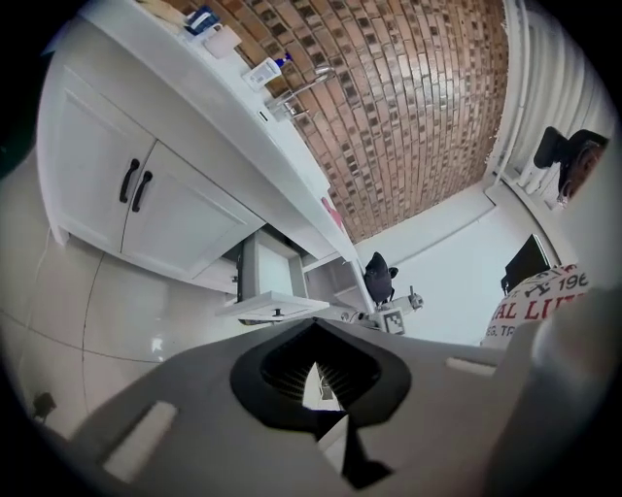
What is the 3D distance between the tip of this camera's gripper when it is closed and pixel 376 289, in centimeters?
100.0

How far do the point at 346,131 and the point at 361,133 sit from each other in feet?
0.302

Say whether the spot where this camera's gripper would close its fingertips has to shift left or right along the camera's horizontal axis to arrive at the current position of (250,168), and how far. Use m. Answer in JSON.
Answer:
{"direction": "left", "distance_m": 0.128}

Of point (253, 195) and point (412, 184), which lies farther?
point (412, 184)

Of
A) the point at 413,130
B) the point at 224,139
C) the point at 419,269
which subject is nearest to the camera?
the point at 224,139

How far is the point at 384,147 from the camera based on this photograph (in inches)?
29.91

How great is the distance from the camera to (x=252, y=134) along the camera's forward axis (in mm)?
177

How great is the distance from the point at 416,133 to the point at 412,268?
4.277 feet

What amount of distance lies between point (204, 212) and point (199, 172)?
0.334 feet

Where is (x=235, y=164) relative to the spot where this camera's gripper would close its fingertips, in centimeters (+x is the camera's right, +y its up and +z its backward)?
(-15.1, 20.5, -11.7)

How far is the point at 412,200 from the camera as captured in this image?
1.276 metres

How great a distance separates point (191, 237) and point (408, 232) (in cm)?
189.1

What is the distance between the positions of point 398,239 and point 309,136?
4.786 ft

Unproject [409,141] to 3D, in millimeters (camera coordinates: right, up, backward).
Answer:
(633, 706, -742)

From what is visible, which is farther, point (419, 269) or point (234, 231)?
point (419, 269)

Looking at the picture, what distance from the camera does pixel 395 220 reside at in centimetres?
150.1

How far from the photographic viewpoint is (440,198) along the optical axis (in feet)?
4.449

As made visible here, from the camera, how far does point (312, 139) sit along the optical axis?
0.649 m

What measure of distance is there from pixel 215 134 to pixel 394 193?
1.314 metres

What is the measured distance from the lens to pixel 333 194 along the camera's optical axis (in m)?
0.994

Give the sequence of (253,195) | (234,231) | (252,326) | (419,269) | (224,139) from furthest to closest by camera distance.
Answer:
(419,269), (252,326), (234,231), (253,195), (224,139)

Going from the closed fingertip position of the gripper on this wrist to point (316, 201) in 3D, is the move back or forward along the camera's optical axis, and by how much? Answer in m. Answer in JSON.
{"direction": "forward", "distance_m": 0.209}

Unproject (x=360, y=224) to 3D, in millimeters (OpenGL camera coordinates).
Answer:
(448, 220, -1387)

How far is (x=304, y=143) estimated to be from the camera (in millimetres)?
656

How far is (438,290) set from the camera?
1.264 meters

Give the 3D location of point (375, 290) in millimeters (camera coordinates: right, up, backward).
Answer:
(437, -313, -974)

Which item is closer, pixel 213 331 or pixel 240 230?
pixel 240 230
